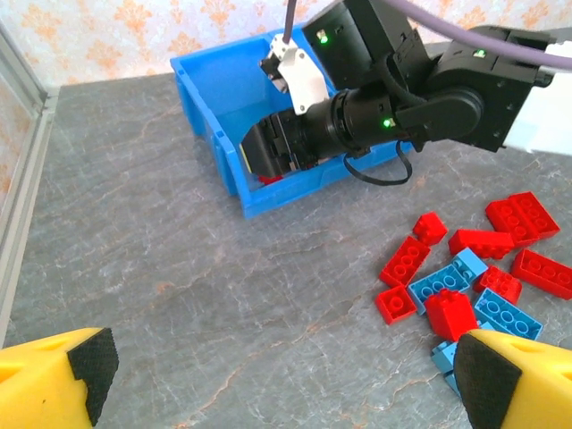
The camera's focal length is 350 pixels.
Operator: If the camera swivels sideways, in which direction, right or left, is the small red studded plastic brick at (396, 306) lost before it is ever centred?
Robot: Left.
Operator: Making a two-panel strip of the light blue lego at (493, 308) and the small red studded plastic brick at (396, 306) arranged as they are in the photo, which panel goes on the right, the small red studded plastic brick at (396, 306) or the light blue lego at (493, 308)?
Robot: The light blue lego.
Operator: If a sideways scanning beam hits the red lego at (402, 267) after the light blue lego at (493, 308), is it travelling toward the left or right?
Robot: Left.
